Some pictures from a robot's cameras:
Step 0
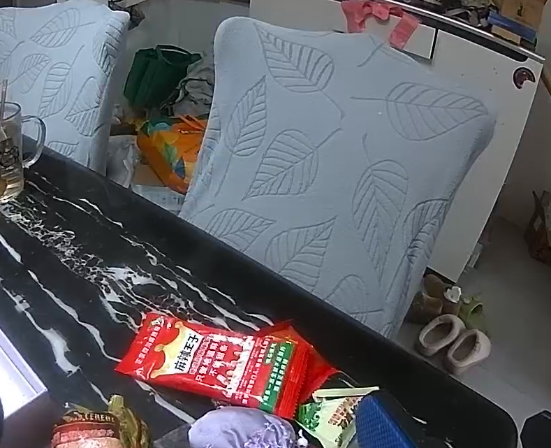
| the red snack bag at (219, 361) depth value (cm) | 29.0 |
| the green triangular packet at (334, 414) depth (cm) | 26.6 |
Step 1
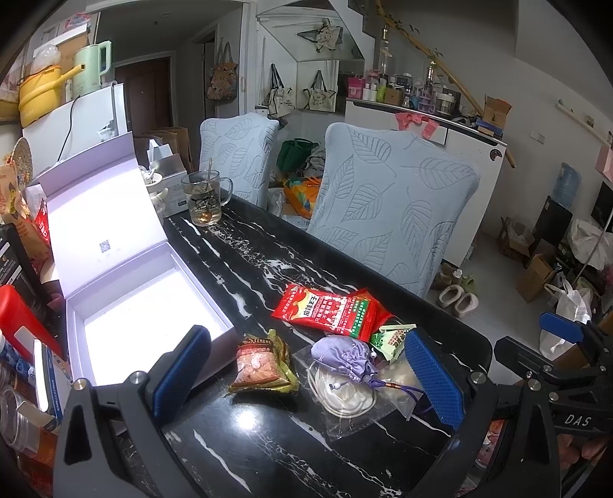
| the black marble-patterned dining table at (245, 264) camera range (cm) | 39.9 |
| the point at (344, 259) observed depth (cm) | 42.3 |
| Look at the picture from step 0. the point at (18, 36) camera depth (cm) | 73.2 |
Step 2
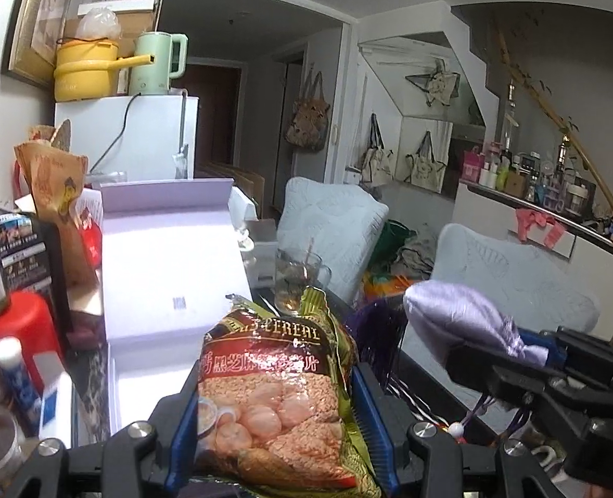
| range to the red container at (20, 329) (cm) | 21.4 |
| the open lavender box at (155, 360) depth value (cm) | 39.3 |
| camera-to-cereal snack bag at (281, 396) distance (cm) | 7.8 |
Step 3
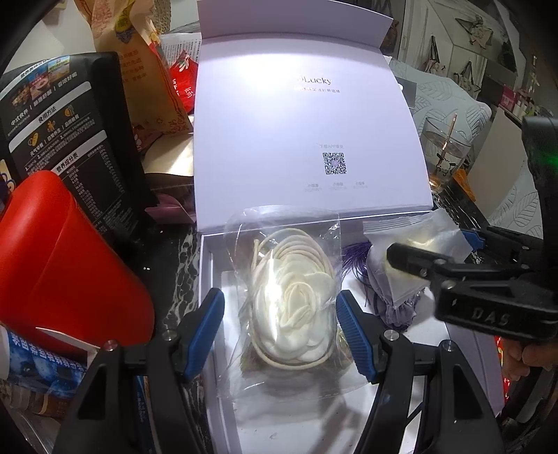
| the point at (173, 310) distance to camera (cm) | 17.2 |
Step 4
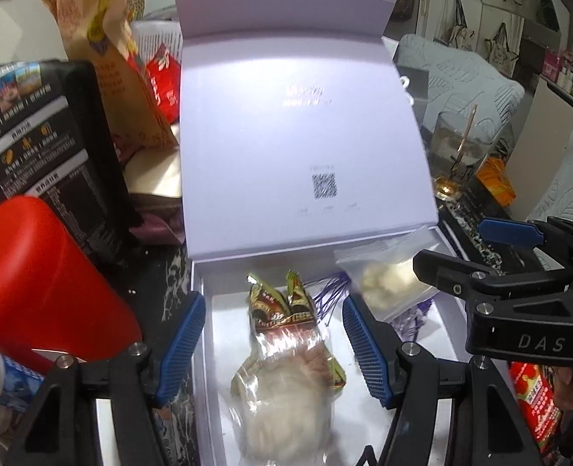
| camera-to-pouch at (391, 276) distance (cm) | 18.0 |
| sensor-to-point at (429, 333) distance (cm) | 20.7 |
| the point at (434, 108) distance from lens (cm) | 56.5 |
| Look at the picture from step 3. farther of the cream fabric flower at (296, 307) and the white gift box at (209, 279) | white gift box |
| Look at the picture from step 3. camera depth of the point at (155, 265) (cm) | 19.8 |
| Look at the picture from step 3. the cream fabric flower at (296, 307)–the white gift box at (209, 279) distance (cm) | 7.2 |
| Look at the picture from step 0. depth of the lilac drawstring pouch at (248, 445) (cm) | 21.3 |
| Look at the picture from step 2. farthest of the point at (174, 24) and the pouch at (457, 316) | point at (174, 24) |
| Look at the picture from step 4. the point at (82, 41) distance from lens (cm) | 10.9 |
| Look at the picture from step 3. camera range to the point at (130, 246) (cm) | 19.3 |
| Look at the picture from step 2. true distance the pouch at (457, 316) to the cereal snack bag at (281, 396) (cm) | 7.7 |
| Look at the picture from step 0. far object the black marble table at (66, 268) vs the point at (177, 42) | point at (177, 42) |
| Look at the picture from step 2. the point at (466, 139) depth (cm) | 242.0 |
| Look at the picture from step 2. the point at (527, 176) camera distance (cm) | 143.8 |
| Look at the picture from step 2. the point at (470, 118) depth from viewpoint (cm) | 237.4 |
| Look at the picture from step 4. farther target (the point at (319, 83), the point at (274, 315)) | point at (319, 83) |
